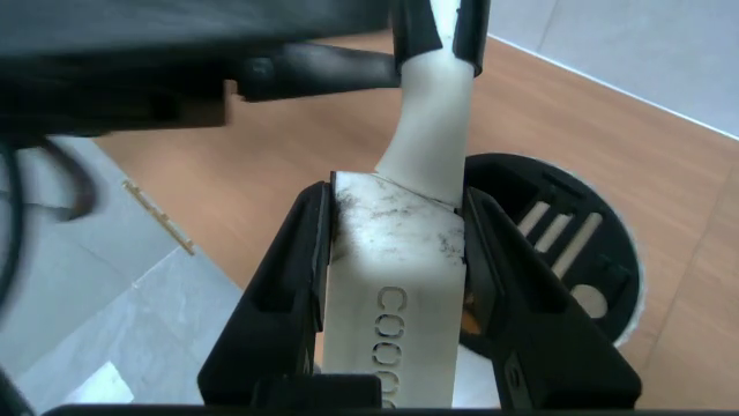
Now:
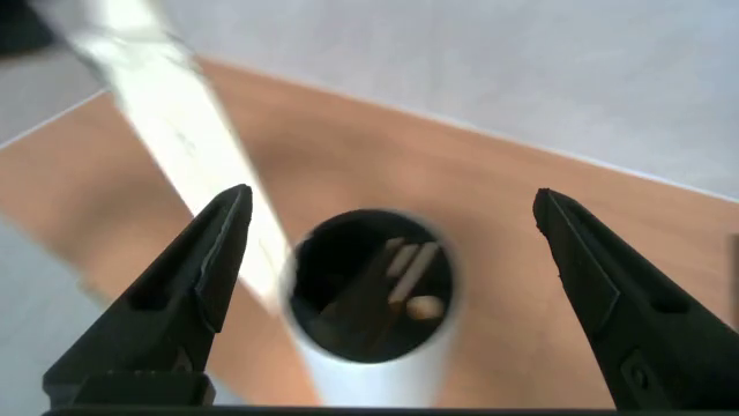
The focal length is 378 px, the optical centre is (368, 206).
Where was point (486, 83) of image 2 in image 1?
[634, 20]
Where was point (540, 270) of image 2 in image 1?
[664, 261]
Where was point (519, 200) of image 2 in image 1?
[643, 172]
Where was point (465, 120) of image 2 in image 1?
[586, 66]
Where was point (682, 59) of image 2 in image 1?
out of view
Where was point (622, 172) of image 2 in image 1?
out of view
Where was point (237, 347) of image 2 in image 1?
hidden
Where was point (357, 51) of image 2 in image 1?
out of view
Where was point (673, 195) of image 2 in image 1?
out of view
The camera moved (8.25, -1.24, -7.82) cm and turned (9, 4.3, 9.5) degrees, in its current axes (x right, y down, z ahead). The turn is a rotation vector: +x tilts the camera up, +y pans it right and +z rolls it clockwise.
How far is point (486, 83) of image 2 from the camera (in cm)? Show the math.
Match in image 1: (634, 20)
Lens distortion: small
Without the rotation = (634, 20) rotated by (-9, -4.3, -9.5) degrees = (553, 61)
Disparity in x = 553 − 486 = 67 px
Pixels from centre = 553 − 368 = 185 px
Depth = (focal length × move right − pixels from centre × move ahead) ÷ disparity = (378 × 8.25 − 185 × (-7.82)) ÷ 67 = (3118.5 − (-1446.7)) ÷ 67 = 4565.2 ÷ 67 = 68.1 cm
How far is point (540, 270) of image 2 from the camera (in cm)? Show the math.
Match in image 1: (664, 261)
Lens distortion: small
Without the rotation = (664, 261) rotated by (-9, -4.3, -9.5) degrees = (637, 272)
Disparity in x = 637 − 540 = 97 px
Pixels from centre = 637 − 368 = 269 px
Depth = (focal length × move right − pixels from centre × move ahead) ÷ disparity = (378 × 8.25 − 269 × (-7.82)) ÷ 97 = (3118.5 − (-2103.58)) ÷ 97 = 5222.08 ÷ 97 = 53.8 cm
